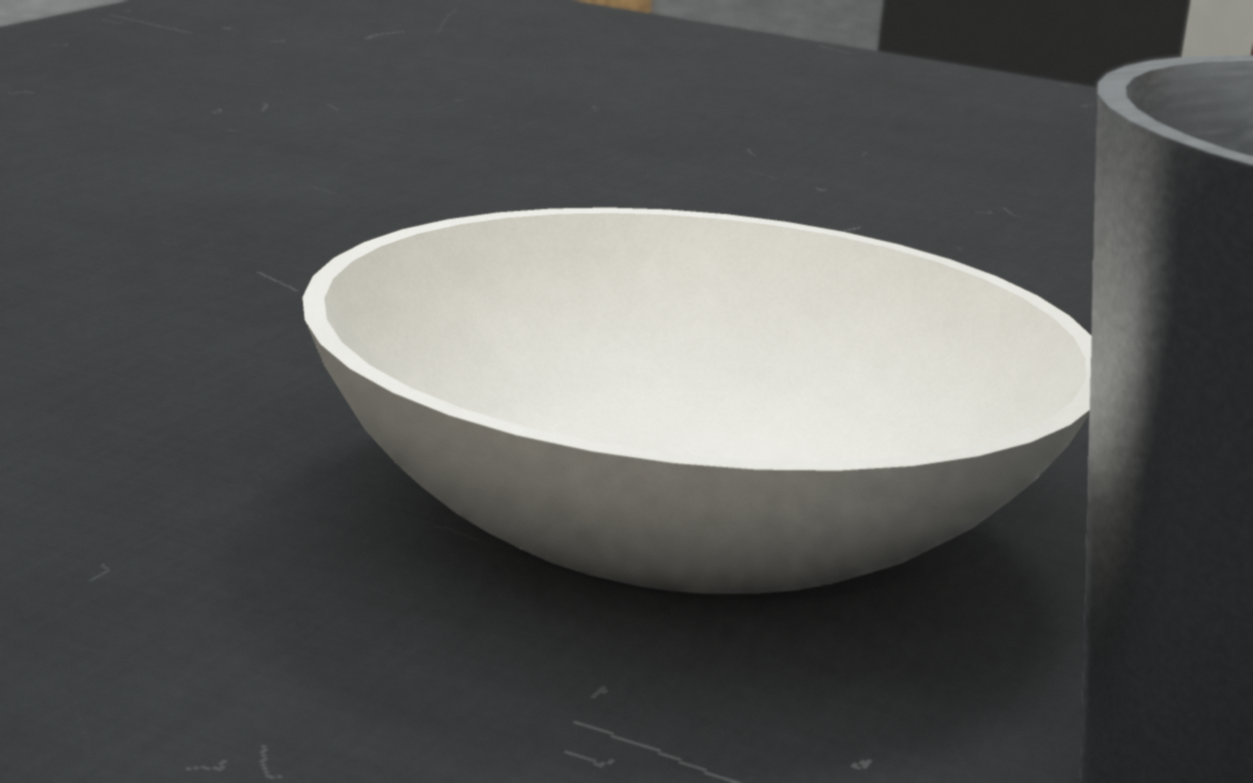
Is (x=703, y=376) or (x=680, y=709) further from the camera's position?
(x=703, y=376)

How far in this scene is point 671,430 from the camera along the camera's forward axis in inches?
14.08

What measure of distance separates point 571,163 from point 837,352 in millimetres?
178

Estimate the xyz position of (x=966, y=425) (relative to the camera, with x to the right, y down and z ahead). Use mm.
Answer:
(52, 5, 342)

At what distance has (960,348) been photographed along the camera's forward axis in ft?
1.157

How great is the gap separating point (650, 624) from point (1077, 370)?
74mm

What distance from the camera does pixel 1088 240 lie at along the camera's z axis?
503 millimetres

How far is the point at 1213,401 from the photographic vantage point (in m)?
0.221

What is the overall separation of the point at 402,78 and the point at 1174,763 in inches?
15.85

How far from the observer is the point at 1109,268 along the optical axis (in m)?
0.234

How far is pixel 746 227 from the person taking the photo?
37.5 cm

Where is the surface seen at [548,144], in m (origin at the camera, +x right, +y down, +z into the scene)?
(-0.019, -0.061, 0.547)

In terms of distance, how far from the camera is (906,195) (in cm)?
52.8

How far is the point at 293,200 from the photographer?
48.2 centimetres

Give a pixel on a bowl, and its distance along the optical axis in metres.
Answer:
(699, 382), 0.367 metres

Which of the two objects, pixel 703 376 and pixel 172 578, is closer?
pixel 172 578

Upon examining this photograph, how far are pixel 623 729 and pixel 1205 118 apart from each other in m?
0.100

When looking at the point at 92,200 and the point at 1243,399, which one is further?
the point at 92,200
